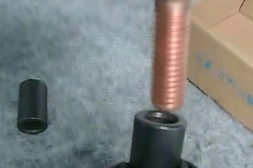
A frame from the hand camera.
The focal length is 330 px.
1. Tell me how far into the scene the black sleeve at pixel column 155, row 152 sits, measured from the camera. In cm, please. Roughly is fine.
I'd estimate 12 cm.
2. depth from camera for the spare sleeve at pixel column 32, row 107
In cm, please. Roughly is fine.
I'd estimate 21 cm.
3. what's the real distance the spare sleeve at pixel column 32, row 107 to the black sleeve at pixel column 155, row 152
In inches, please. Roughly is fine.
5 in or so.
